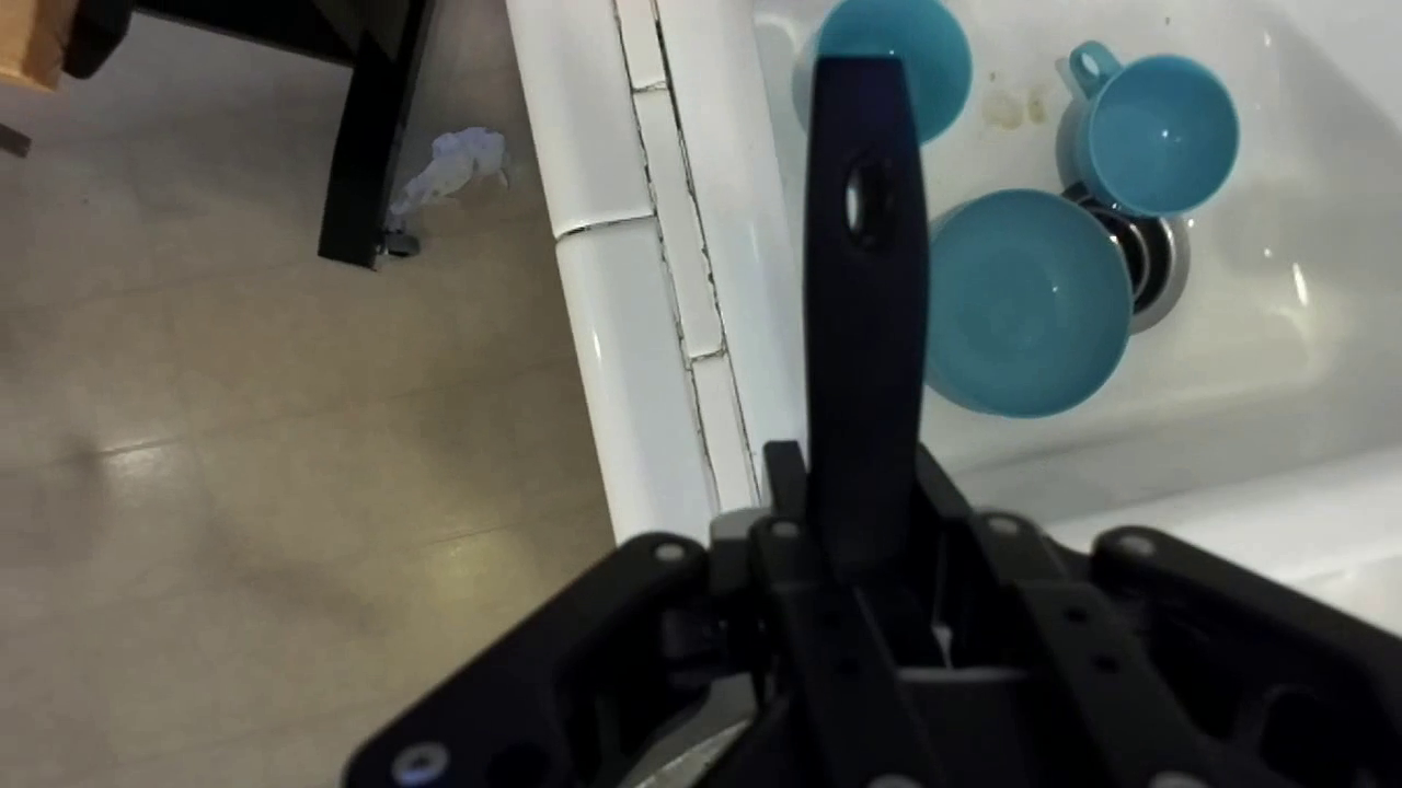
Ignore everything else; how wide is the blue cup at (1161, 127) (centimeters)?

10.5 centimeters.

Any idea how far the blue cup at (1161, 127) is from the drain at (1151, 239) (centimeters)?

7.3 centimeters.

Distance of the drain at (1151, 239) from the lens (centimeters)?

54.6 centimeters.

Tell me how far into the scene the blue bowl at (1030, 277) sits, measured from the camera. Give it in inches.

21.0 inches.

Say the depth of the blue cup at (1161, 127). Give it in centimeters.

53.1 centimeters.

